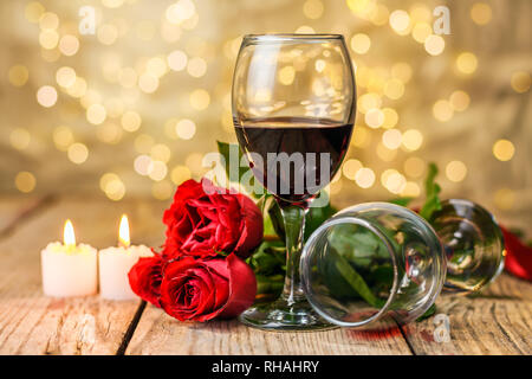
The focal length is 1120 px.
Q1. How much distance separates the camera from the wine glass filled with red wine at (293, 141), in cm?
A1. 69 cm

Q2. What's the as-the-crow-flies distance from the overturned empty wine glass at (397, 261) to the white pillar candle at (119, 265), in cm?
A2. 22 cm

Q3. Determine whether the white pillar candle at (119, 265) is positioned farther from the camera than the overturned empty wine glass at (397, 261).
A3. yes

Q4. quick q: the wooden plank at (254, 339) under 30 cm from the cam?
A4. no

